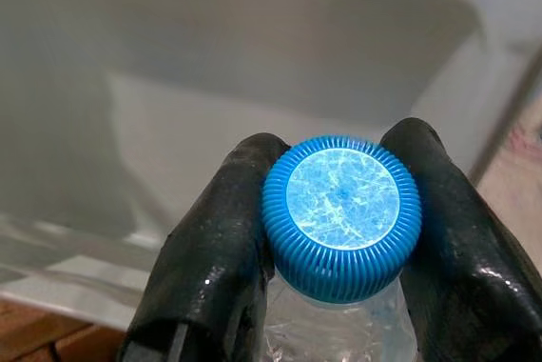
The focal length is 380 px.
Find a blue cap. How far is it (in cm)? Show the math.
Location: (340, 204)
Edges: (341, 136), (341, 302)
Span in the image = 302 − 136 = 166 px
True span ≈ 3.1 cm
Depth = focal length × true span ÷ span in the image = 380 × 3.1 ÷ 166 = 7.1 cm
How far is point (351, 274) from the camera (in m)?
0.063
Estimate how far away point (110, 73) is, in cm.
25.9
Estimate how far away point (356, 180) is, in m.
0.072
